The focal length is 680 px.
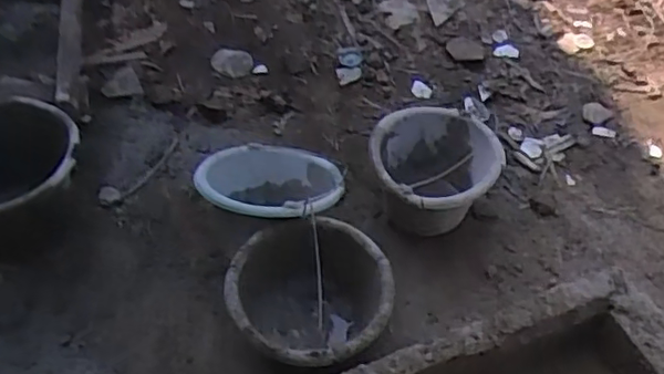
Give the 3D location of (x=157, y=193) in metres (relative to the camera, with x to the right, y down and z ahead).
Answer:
(-0.358, 0.012, 1.387)

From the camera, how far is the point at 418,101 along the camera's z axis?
1.566m

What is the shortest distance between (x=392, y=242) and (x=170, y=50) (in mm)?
784

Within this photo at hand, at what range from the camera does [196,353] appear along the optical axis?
1169 mm

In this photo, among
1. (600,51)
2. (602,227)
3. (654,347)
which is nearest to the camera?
(654,347)

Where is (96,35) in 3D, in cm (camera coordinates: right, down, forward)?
(-60.0, -38.6, 172.5)

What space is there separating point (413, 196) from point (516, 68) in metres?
0.616

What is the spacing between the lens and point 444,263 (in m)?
1.262

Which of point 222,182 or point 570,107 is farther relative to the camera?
point 570,107

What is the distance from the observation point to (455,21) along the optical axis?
171.4 cm

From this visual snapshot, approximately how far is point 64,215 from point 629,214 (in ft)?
3.605

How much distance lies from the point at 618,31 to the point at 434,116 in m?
0.688

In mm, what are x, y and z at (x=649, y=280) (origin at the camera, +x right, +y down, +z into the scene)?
(569, 168, 1212)

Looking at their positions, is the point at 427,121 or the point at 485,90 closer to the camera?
the point at 427,121

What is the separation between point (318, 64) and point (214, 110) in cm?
28.4

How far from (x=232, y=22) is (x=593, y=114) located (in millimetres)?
901

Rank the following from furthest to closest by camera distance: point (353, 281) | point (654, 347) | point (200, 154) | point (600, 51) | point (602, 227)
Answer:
point (600, 51)
point (200, 154)
point (602, 227)
point (353, 281)
point (654, 347)

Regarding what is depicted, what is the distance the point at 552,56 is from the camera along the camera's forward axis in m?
1.638

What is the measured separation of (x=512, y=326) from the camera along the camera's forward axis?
3.352ft

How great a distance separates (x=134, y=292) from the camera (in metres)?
1.237

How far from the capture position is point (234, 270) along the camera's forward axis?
1.068m

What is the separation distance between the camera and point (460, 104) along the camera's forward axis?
1.542 meters

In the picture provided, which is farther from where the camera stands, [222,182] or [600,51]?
[600,51]
